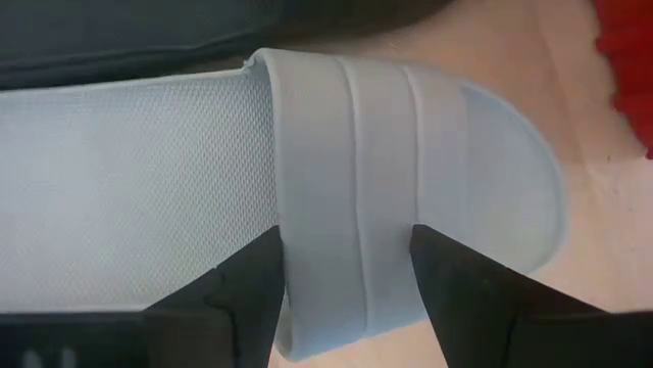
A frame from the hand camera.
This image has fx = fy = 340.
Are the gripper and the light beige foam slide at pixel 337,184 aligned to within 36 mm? yes
